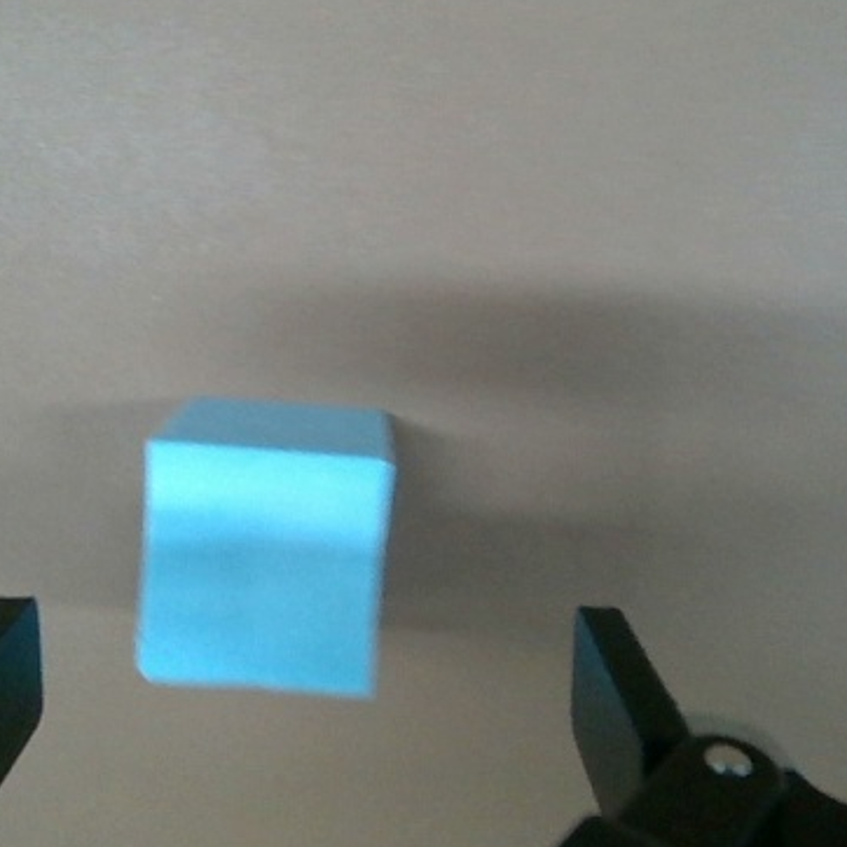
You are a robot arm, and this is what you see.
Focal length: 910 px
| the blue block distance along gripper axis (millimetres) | 52 |
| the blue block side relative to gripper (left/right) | left |
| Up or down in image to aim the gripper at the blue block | up |
